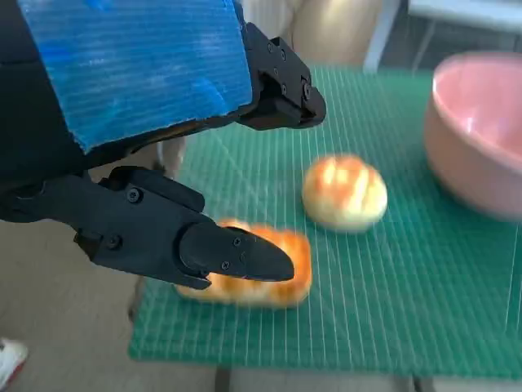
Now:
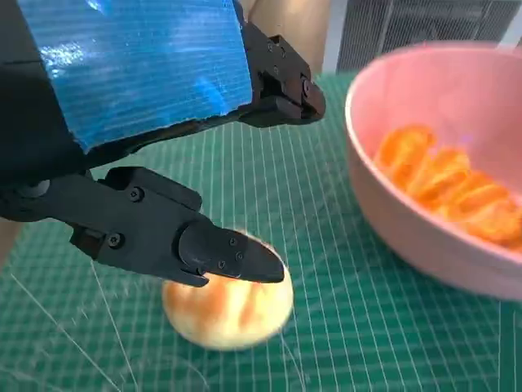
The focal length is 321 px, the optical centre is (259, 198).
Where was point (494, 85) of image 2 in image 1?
out of view
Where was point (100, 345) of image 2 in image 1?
[252, 216]
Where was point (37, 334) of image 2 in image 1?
[209, 205]
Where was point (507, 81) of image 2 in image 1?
out of view
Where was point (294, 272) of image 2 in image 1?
hidden
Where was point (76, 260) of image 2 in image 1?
[224, 166]
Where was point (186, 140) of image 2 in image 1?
hidden
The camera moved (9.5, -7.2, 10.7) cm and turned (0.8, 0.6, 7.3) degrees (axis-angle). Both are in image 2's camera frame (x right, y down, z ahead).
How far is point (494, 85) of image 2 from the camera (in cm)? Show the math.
Match in image 1: out of view, so can't triangulate
Depth by eye ~ 24.3 cm
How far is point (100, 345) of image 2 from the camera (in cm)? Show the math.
Match in image 1: (252, 216)
Lens distortion: small
Without the rotation = (252, 216) rotated by (-0.8, -0.6, -7.3) degrees = (251, 221)
Shift in x = 251 - 100 = 151 px
Pixels from centre = 251 - 259 = -8 px
Depth = (focal length * move right - pixels from centre * move ahead) / shift = (321 * 9.5 - (-8) * 10.7) / 151 = (3049.5 - (-85.6)) / 151 = 3135.1 / 151 = 20.8 cm
